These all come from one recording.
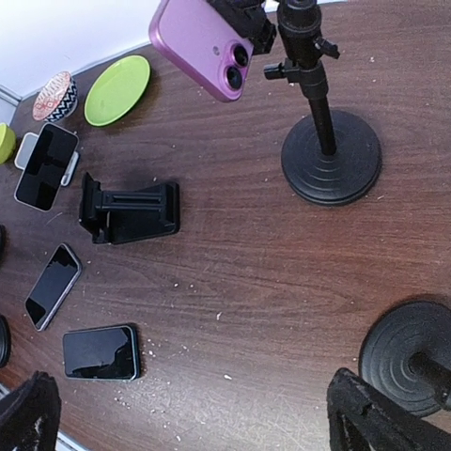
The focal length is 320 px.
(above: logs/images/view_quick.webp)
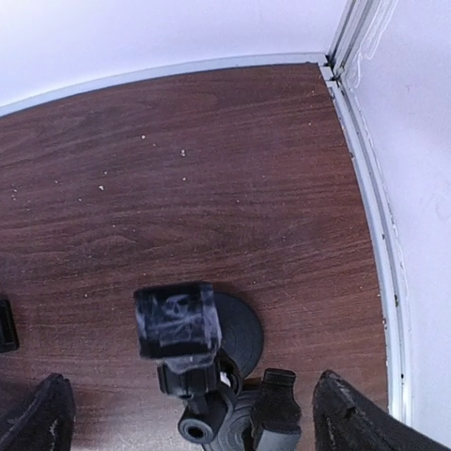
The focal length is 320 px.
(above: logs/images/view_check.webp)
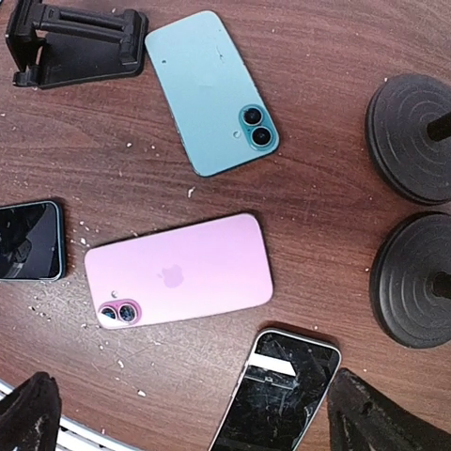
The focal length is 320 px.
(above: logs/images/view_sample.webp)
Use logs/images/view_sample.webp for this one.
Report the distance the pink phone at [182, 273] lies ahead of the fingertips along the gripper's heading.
Approximately 14.4 centimetres
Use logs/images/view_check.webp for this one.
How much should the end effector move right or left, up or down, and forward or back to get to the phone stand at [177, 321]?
0.5 centimetres left, 1.7 centimetres up, 1.7 centimetres forward
